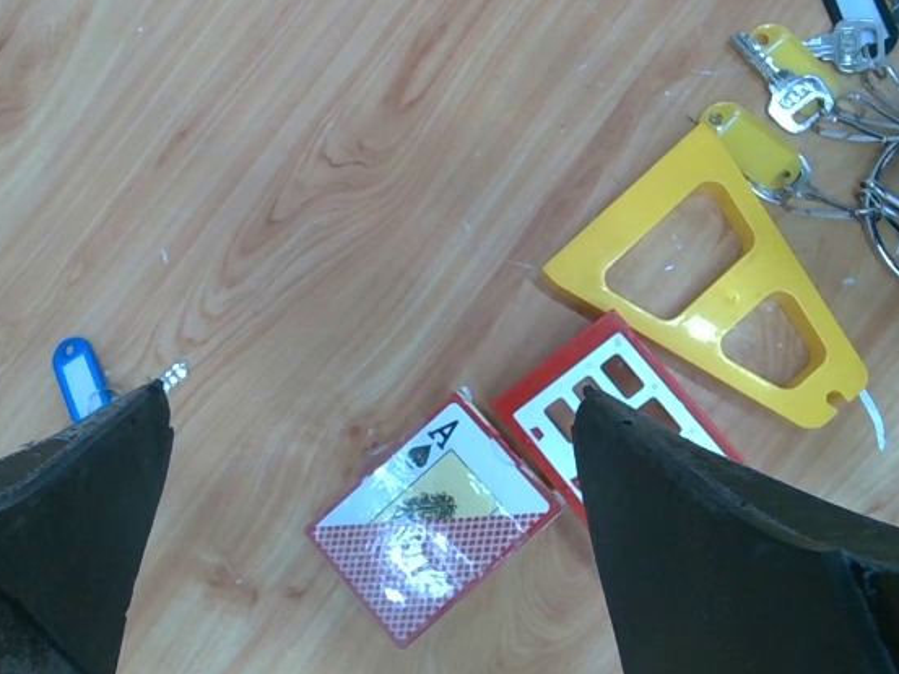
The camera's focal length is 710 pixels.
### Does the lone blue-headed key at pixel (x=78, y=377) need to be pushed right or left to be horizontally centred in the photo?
Right.

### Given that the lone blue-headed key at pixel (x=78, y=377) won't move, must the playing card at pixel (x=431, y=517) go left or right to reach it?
Left.

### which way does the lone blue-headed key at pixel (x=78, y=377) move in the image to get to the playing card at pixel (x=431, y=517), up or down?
Down.

